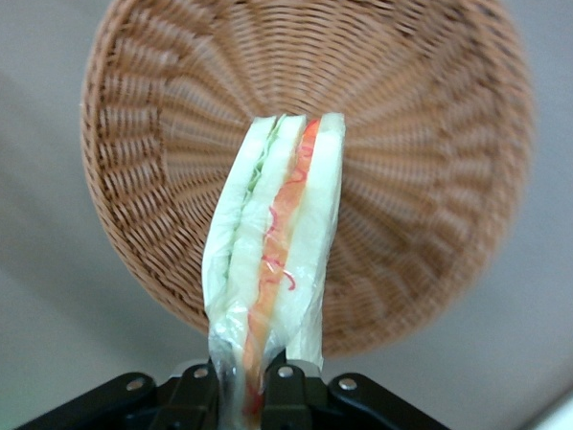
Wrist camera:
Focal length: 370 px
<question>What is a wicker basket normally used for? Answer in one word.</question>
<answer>Storage</answer>
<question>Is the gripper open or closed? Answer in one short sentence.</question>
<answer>The gripper is closed around the item it is holding.</answer>
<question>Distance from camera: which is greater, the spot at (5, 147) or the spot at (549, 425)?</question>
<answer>spot at (5, 147)</answer>
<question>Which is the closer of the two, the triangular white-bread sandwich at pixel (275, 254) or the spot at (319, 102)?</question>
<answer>triangular white-bread sandwich at pixel (275, 254)</answer>
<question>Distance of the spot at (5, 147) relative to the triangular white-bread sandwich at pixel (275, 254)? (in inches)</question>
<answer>13.3</answer>
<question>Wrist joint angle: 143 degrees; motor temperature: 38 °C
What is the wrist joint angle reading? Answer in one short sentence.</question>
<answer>The wrist joint angle is 143 degrees.</answer>
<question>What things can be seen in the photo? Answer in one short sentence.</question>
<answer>A wrapped sandwich, a round wicker basket, a pale surface and a black gripper are in view.</answer>
